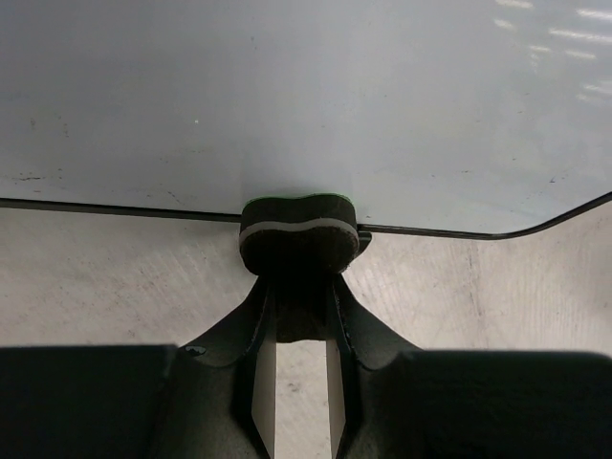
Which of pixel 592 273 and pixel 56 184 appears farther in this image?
pixel 592 273

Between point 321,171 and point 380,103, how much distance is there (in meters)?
0.035

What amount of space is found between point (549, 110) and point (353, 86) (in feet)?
0.286

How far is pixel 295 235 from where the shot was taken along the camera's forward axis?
14.1 cm

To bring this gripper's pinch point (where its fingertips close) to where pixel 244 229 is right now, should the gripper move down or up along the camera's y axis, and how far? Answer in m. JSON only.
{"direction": "up", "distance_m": 0.020}

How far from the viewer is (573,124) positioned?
16.3 centimetres

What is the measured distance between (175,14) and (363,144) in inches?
3.21

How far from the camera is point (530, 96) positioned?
0.506 ft

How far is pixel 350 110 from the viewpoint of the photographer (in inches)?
5.78

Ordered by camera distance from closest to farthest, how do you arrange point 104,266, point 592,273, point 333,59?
point 333,59 < point 104,266 < point 592,273

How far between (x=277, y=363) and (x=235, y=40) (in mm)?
164

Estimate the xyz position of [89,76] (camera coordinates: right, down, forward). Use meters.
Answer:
(-0.073, -0.053, 0.125)

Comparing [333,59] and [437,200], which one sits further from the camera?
[437,200]

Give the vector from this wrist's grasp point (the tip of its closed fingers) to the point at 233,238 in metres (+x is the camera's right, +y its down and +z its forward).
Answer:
(-0.032, -0.016, 0.020)

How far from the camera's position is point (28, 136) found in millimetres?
127

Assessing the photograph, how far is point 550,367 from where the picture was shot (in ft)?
0.110

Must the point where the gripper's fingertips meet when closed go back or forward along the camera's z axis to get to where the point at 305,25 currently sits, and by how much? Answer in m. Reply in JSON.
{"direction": "back", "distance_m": 0.022}

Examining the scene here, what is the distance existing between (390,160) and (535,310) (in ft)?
0.586

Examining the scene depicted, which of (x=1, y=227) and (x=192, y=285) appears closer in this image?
(x=1, y=227)

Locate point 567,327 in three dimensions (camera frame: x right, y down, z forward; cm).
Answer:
(19.6, 6.9, 28.0)

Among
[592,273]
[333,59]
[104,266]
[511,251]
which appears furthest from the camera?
[592,273]

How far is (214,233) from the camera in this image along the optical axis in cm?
16.6

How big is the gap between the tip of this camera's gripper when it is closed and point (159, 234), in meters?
0.065

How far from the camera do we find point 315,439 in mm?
255

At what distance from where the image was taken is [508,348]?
0.890 feet

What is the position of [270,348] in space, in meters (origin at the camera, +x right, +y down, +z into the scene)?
(-0.011, 0.034, 0.111)

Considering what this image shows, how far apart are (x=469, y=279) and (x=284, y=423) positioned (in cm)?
14.6
